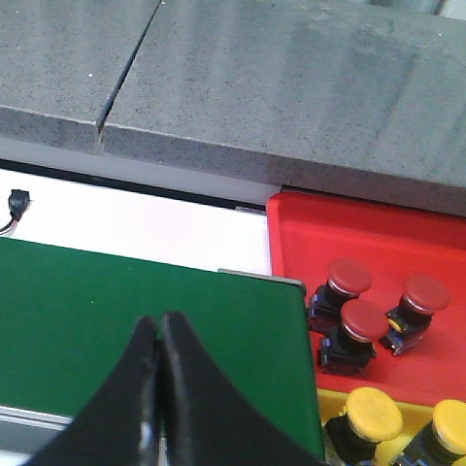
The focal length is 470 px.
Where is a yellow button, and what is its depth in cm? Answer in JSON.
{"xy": [376, 419], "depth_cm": 31.8}
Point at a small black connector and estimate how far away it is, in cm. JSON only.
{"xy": [19, 198], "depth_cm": 53.2}
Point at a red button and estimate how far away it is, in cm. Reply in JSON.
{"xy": [425, 291], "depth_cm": 40.4}
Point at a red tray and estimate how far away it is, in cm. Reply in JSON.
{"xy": [316, 228], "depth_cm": 55.8}
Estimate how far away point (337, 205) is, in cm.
54.3
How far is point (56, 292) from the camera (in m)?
0.377
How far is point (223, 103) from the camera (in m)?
0.575
